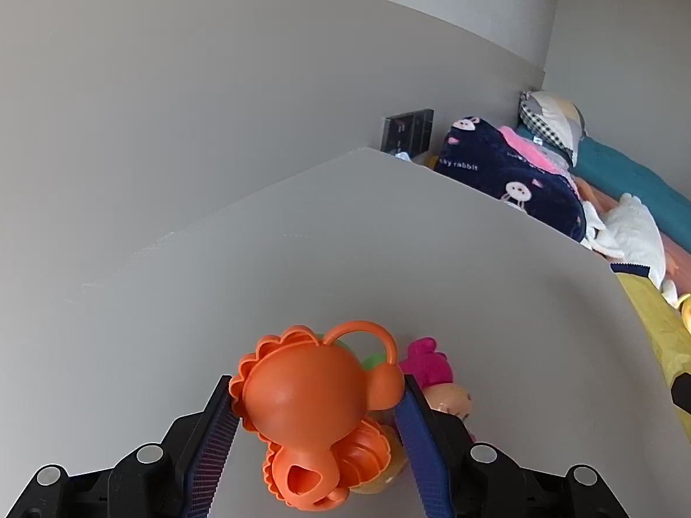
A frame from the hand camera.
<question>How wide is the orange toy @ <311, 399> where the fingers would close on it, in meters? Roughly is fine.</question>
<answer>0.05 m</answer>
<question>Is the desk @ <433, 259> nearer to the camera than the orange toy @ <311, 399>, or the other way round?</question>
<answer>the orange toy</answer>
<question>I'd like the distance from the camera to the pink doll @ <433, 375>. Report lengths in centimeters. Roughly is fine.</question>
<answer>17 cm</answer>
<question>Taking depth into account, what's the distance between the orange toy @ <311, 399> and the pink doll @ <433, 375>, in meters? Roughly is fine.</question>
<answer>0.09 m</answer>
